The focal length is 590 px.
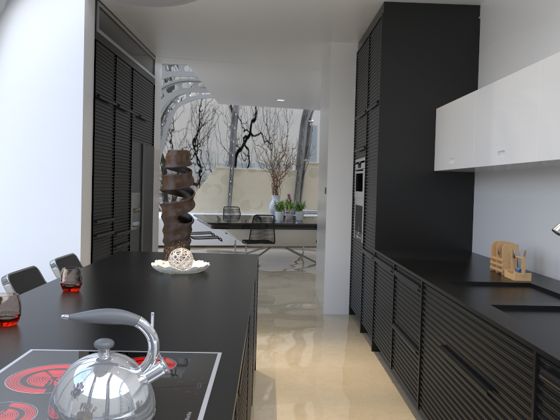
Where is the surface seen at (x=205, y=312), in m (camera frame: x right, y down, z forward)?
(-0.29, 0.40, 2.31)

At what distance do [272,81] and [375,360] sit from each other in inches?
200

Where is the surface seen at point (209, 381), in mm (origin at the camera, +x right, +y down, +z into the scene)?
(-178, 435, 1495)

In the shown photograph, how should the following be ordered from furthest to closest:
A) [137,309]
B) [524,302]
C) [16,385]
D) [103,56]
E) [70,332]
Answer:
[103,56] > [524,302] > [137,309] > [70,332] > [16,385]

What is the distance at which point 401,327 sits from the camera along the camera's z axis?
3859 mm

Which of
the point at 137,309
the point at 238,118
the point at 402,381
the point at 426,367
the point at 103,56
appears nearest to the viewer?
the point at 137,309

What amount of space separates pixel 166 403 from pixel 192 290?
1450mm

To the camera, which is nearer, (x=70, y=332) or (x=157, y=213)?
(x=70, y=332)

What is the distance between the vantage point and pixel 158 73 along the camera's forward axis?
24.3 ft

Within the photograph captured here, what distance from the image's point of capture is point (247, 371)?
2385 mm

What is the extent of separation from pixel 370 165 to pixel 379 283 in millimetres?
1103

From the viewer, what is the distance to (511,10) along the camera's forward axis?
13.7 feet

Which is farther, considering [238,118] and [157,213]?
[238,118]

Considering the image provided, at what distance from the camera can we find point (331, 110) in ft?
20.4

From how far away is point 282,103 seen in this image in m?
10.9

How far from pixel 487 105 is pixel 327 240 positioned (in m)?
2.90

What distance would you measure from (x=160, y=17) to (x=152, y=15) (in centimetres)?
8

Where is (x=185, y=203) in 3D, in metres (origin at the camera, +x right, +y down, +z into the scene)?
(-1.29, -0.09, 8.09)

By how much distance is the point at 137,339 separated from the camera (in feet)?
6.20

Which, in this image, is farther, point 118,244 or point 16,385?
point 118,244

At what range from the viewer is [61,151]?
4.72 metres

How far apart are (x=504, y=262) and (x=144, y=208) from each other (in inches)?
172

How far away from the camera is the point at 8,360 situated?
64.6 inches
